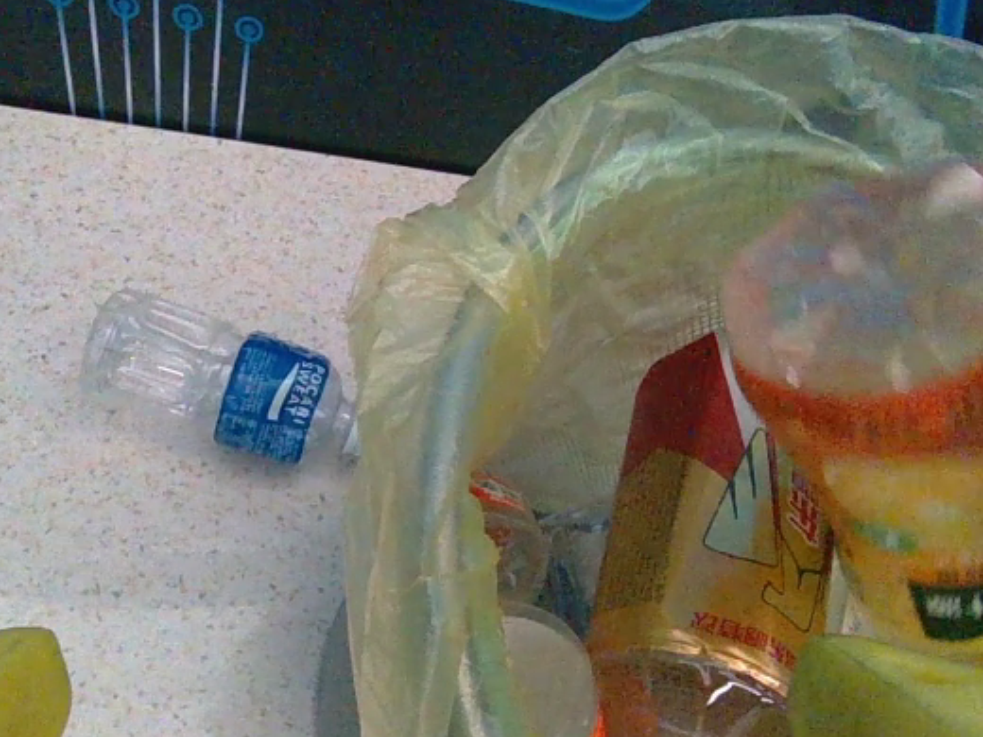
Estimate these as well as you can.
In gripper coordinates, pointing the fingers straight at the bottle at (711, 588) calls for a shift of 8.0 cm right and 6.7 cm down.
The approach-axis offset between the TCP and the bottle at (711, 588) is 9.2 cm.
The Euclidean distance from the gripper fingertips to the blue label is 29.5 cm.
